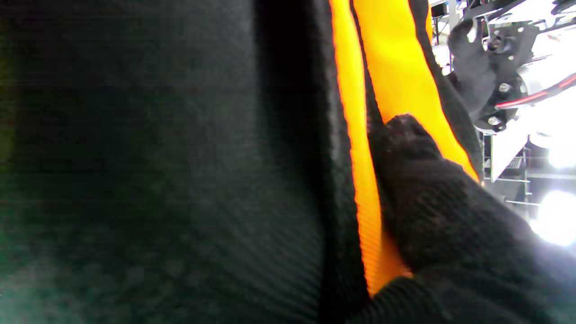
Question: The spot at (x=104, y=44) — depth?
Answer: 66 millimeters

Question: I want to know how far the spot at (x=235, y=68) is from the camera.
Answer: 77 millimeters

Question: Checking: how far is the spot at (x=160, y=274) from my camera right now?
Answer: 65 millimeters

Question: From the spot at (x=235, y=68), how far is the spot at (x=160, y=274)?
Answer: 63 millimeters

Question: How far into the scene is the spot at (x=435, y=284), counting from the camera?
Answer: 71 millimeters

Question: Find the distance between the spot at (x=29, y=40) and the camera.
Answer: 63 millimeters

Question: How far are the spot at (x=435, y=284) and the spot at (x=27, y=58) from each other?
Answer: 128 millimeters

Question: Which is more close to camera, the spot at (x=418, y=224) or the spot at (x=27, y=58)?
Answer: The spot at (x=27, y=58)

